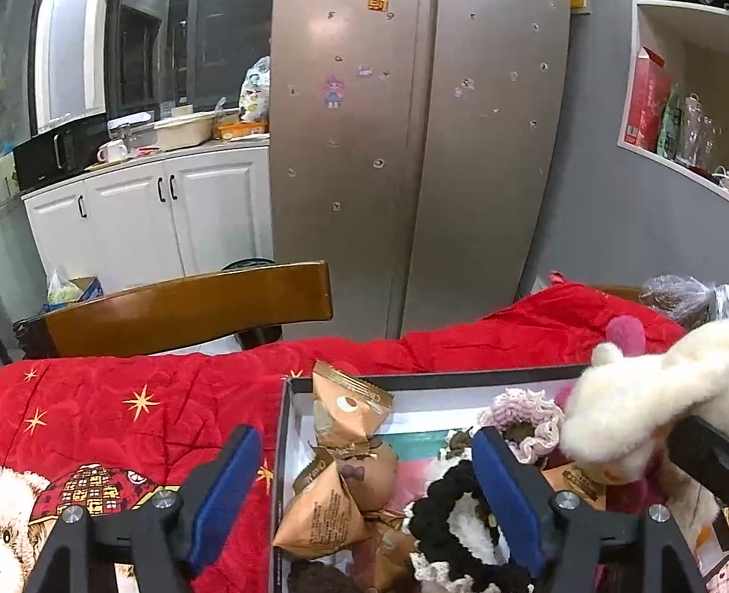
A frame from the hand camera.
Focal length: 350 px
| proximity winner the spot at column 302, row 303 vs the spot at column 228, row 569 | the spot at column 228, row 569 |
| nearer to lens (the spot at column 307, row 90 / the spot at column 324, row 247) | the spot at column 307, row 90 |
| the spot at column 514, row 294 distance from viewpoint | 129 cm |
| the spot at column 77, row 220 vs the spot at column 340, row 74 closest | the spot at column 340, row 74 |
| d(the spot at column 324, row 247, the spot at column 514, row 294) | 76 cm |
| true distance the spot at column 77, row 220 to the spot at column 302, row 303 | 154 cm |
